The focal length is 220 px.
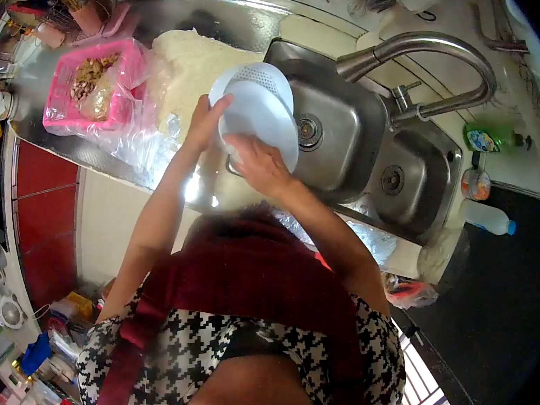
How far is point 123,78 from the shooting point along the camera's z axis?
1.087 feet

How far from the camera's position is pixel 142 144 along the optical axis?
448 millimetres

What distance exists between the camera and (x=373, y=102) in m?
0.55

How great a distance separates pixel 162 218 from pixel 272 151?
21.3cm

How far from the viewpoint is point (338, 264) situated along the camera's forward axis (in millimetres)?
326

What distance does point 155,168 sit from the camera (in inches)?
19.06

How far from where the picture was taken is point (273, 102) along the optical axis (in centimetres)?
47.7

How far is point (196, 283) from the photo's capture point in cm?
20.9

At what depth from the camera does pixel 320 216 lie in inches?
13.99

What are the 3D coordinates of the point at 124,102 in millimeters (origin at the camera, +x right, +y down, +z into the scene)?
(-323, -229, 369)

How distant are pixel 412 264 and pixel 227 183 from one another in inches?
24.45

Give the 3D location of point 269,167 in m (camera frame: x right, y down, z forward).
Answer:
(-0.001, -0.055, 0.341)

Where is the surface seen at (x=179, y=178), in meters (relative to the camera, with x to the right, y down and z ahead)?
(-0.151, -0.041, 0.341)

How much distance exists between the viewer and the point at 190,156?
34.5cm
